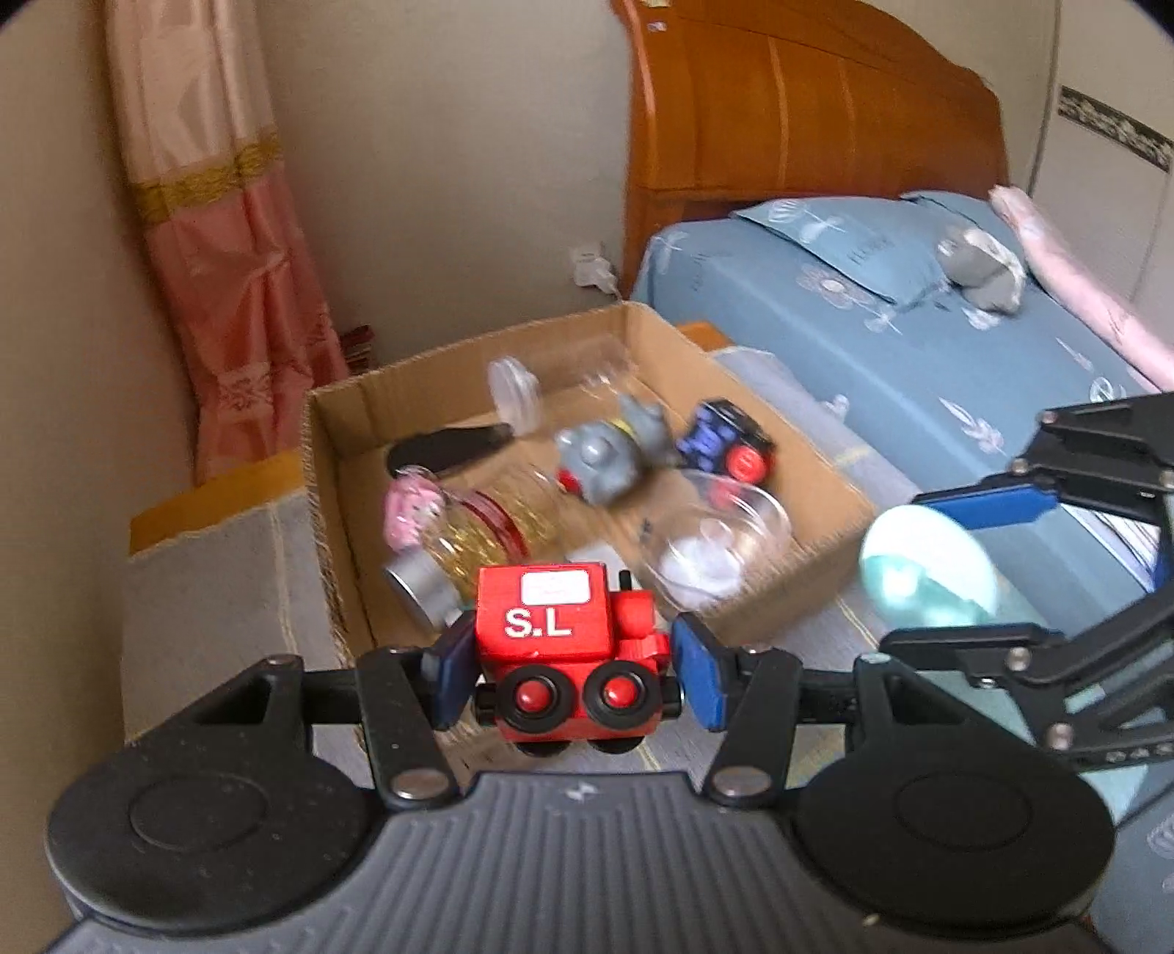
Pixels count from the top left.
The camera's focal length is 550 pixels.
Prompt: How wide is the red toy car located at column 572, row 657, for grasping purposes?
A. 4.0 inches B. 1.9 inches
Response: B

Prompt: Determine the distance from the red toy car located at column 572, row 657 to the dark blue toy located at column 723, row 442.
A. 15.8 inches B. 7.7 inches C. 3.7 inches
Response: B

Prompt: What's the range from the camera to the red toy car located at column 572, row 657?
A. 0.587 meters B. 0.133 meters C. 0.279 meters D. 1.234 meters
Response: B

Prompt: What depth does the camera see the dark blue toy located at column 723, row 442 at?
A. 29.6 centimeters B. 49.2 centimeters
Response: A

